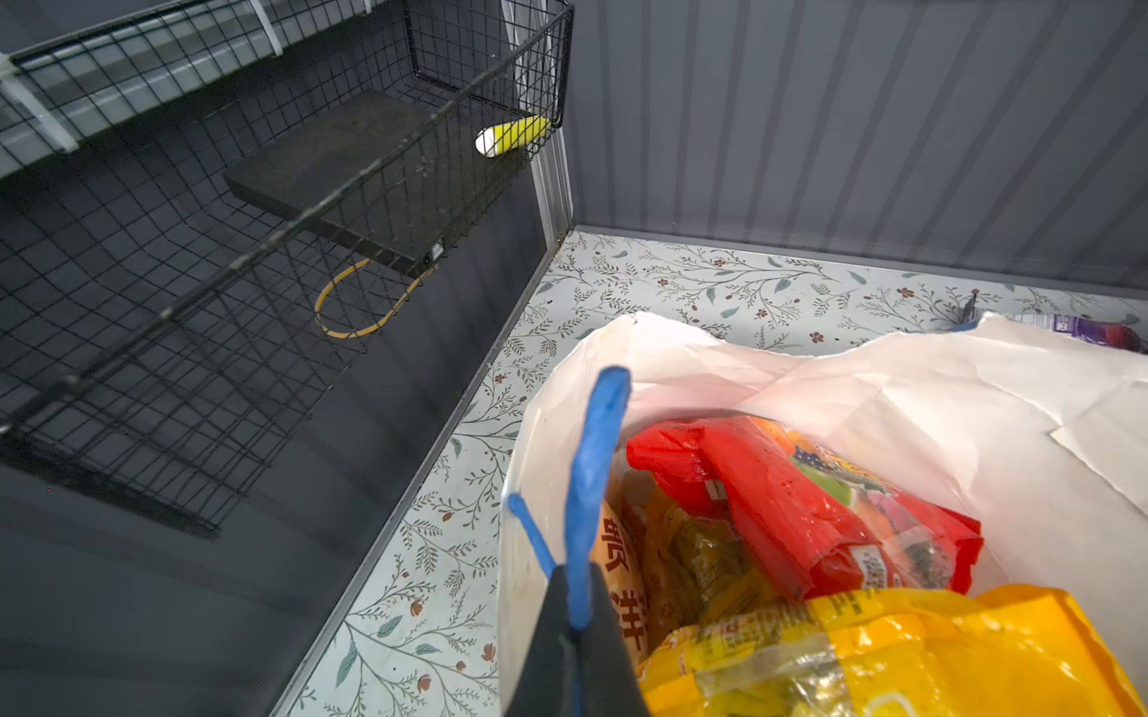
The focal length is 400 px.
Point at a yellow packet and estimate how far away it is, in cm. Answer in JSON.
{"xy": [870, 653], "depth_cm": 13.4}
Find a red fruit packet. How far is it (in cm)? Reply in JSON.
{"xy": [834, 533], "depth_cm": 17.4}
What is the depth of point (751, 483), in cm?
19.5
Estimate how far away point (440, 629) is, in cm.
36.4
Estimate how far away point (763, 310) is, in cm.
54.2
